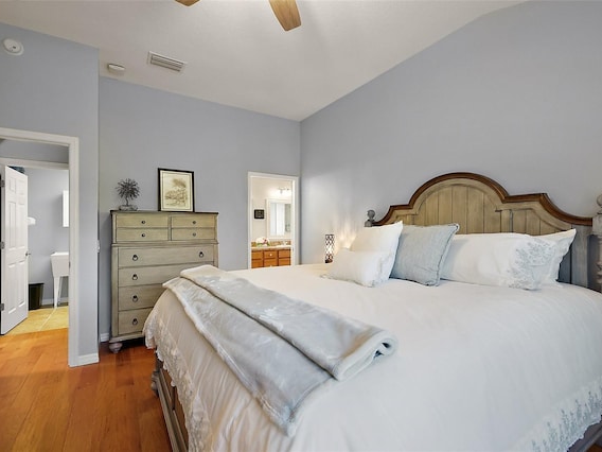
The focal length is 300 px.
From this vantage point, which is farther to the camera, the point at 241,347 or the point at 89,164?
the point at 89,164

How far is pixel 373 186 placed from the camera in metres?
3.37

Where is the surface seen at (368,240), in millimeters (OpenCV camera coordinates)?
(506, 107, 2276)

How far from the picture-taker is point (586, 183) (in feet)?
6.05

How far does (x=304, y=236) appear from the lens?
4.52m

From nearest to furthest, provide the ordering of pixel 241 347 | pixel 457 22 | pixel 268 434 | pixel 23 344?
pixel 268 434 → pixel 241 347 → pixel 457 22 → pixel 23 344

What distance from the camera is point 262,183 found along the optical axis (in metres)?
6.51

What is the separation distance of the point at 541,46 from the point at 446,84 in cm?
68

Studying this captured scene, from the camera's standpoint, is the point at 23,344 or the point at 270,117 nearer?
the point at 23,344

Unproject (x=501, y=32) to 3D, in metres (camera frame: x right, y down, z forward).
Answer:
(1.50, -1.44, 2.25)

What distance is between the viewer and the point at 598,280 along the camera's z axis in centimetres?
173

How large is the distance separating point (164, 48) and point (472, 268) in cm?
310

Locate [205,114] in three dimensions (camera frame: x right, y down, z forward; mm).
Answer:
(-1224, -1431, 3904)

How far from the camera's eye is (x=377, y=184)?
3313mm

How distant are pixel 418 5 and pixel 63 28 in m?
2.83

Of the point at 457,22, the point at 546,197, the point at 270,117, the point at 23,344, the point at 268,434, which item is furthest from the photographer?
the point at 270,117

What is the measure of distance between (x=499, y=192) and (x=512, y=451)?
1.75 metres

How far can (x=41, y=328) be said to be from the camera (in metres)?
3.72

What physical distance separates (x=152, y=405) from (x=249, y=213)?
252 centimetres

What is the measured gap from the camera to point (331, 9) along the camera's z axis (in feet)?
7.34

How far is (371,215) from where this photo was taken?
10.6 feet

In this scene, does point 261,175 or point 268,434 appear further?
point 261,175

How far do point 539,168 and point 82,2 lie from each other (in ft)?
11.2
